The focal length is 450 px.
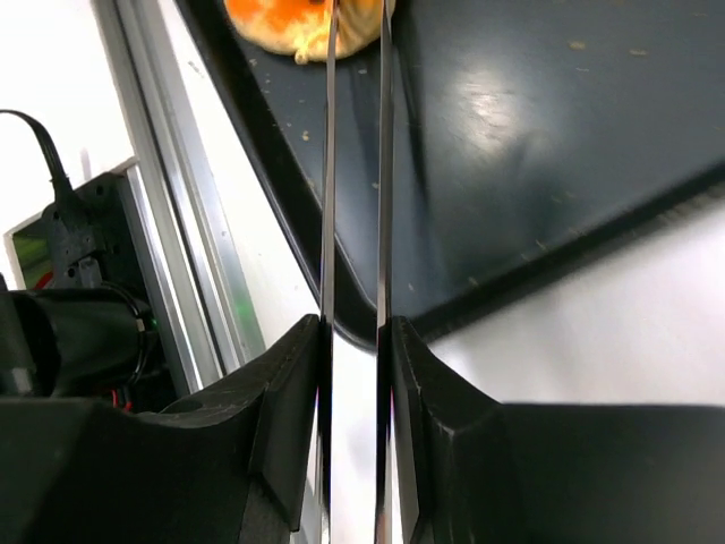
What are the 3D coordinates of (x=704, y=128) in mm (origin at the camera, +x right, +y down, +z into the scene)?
(139, -59, 184)

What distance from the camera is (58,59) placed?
0.987ft

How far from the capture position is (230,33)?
0.850 feet

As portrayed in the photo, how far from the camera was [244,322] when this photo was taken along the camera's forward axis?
25.8cm

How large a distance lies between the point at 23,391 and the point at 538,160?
0.771 ft

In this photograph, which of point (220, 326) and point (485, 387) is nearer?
point (485, 387)

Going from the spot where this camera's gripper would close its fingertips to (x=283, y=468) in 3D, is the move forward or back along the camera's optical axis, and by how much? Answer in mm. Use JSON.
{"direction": "back", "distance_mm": 64}

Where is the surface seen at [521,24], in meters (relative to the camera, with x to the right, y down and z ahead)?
(0.071, -0.116, 0.208)

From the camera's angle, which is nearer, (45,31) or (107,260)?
(107,260)

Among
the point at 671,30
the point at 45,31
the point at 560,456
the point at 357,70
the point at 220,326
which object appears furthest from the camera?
the point at 45,31

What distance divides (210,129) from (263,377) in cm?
21.6

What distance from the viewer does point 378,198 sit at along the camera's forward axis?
22.9 cm

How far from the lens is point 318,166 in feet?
0.788

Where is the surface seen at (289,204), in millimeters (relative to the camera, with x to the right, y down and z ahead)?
(-43, -33, 230)

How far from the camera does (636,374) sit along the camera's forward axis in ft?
0.630

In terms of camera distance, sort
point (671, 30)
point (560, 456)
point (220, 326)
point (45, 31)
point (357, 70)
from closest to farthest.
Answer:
1. point (560, 456)
2. point (671, 30)
3. point (357, 70)
4. point (220, 326)
5. point (45, 31)

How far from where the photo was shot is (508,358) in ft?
0.686

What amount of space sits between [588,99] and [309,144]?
0.139 meters

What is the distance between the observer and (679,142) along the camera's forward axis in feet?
0.613

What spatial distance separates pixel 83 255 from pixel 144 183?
0.199 feet

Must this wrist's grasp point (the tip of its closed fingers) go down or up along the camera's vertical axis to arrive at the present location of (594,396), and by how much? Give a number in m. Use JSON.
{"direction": "down", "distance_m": 0.038}

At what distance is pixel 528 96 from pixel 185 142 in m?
0.202

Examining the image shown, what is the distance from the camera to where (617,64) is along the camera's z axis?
7.68 inches

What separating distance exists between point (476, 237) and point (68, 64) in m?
0.296

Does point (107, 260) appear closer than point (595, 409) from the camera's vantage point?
No

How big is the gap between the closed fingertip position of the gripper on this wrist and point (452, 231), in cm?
8.9

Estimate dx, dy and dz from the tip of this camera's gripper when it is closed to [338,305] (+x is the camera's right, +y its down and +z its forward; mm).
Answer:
(-11, -1, 73)
